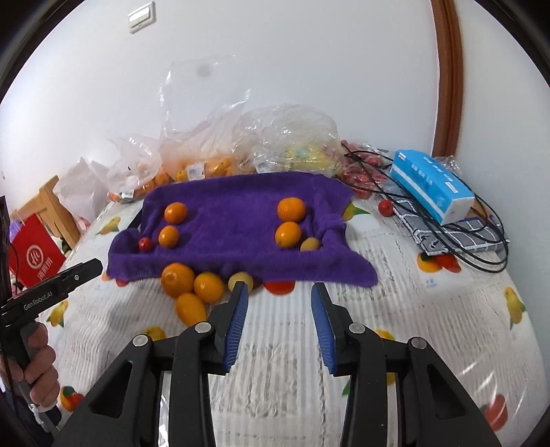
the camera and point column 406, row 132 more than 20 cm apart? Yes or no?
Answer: yes
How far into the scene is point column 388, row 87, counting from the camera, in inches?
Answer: approx. 15.2 in
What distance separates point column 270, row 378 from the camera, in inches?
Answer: approx. 6.3 in
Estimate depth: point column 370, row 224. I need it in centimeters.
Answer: approx. 29.9 cm
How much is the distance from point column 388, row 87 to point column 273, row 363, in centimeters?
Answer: approx. 60.5 cm
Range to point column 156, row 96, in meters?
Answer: approx. 0.414 m
